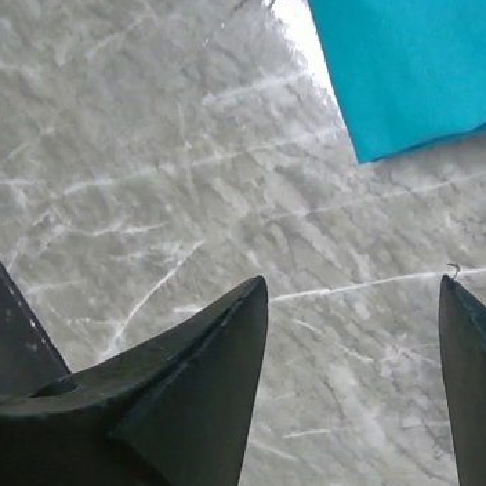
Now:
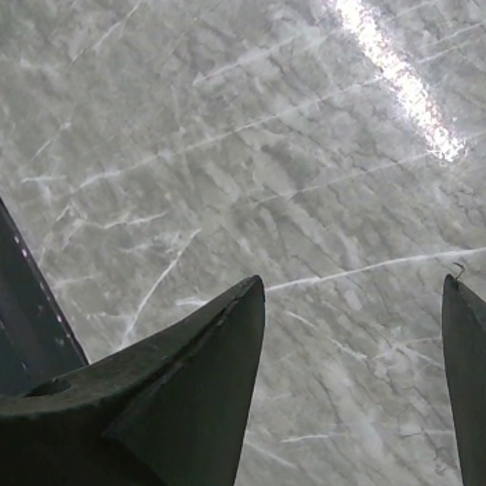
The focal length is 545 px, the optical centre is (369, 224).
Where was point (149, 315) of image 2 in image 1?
[142, 321]
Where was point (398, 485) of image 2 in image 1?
[397, 470]
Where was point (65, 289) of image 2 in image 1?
[41, 294]
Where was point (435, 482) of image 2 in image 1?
[432, 466]
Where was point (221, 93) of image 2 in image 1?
[233, 114]
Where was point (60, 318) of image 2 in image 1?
[33, 323]
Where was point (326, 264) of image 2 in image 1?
[337, 277]
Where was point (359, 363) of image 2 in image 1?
[365, 366]
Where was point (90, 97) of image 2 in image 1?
[80, 104]
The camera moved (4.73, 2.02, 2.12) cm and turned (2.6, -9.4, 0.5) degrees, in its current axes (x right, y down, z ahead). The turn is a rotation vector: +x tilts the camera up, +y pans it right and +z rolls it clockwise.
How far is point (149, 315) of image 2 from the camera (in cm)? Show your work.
In image 1: (142, 321)
Lens distortion: small
With the camera's turn undone = (142, 321) rotated by (-2.6, 9.4, -0.5) degrees = (240, 343)
Disparity in x = 240 - 149 = 91 px
Pixels from centre = 240 - 369 = -129 px
Depth = (focal length · move right - pixels from centre · move ahead) / disparity = (545 · 4.73 - (-129) · 2.12) / 91 = (2577.85 - (-273.48)) / 91 = 2851.33 / 91 = 31.3 cm
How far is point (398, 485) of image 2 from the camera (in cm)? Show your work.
In image 1: (397, 470)
Lens distortion: small
With the camera's turn undone = (397, 470) rotated by (-2.6, 9.4, -0.5) degrees = (492, 506)
Disparity in x = 492 - 398 = 94 px
Pixels from centre = 492 - 369 = 123 px
Depth = (focal length · move right - pixels from centre · move ahead) / disparity = (545 · 4.73 - 123 · 2.12) / 94 = (2577.85 - 260.76) / 94 = 2317.09 / 94 = 24.6 cm
